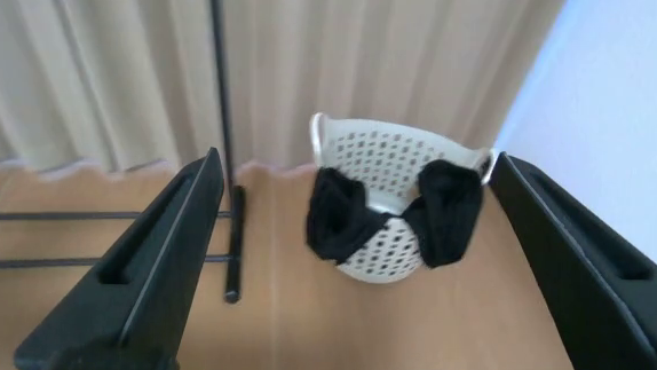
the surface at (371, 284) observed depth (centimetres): 104.5
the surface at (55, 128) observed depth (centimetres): 112.4
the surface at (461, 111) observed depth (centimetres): 124.2
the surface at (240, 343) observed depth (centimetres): 89.0
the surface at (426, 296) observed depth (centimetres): 103.8
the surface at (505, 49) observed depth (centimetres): 109.2
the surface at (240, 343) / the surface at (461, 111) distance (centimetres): 97.2
